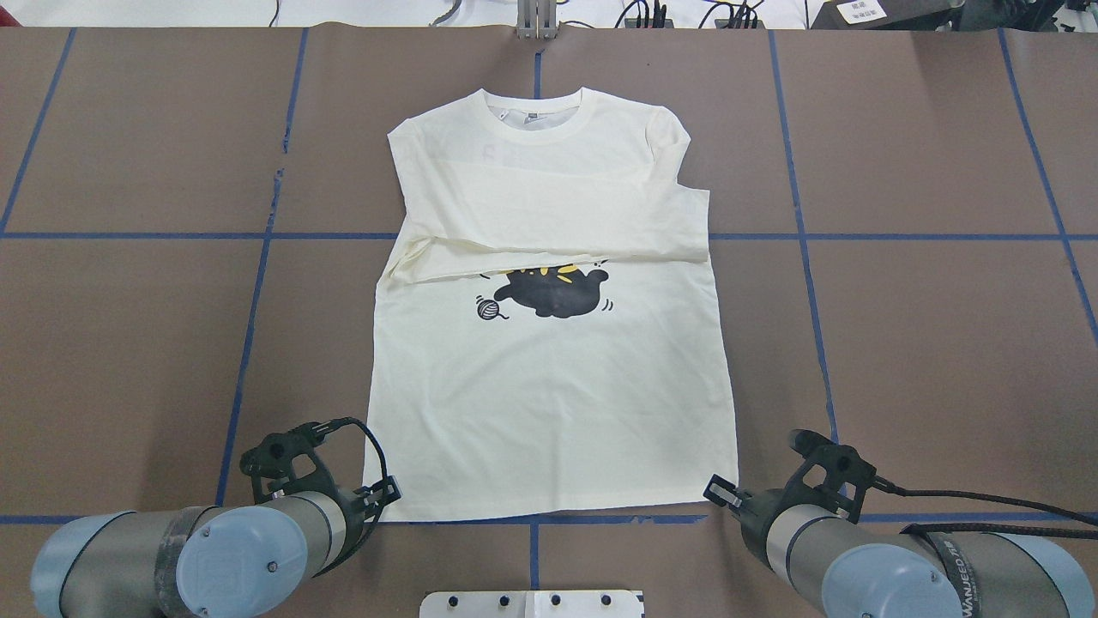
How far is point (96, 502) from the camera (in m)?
0.758
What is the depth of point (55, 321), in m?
0.843
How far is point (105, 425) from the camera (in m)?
0.794
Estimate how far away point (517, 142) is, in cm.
95.6
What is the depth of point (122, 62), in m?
1.012
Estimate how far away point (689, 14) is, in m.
1.196
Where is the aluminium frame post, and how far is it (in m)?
(536, 19), 0.989 m
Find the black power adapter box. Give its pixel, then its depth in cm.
(875, 15), 111.7 cm
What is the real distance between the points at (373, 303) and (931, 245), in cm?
83.1
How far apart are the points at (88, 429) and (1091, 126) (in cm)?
157.7
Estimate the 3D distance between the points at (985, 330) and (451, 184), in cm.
80.6
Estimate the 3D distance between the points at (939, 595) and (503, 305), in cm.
59.4
